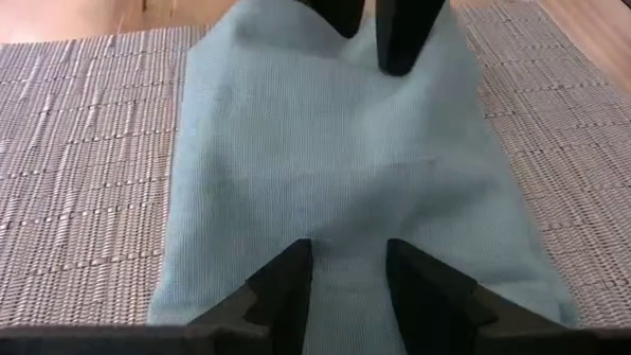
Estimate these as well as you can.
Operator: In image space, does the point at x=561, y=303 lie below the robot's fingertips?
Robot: yes
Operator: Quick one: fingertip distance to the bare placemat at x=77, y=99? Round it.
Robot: 0.14 m
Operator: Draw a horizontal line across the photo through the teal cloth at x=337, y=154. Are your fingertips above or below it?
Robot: below
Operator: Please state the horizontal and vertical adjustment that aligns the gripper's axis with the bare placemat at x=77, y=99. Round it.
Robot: left: 0.12 m / up: 0.04 m
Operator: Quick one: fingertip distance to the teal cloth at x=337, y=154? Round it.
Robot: 0.04 m
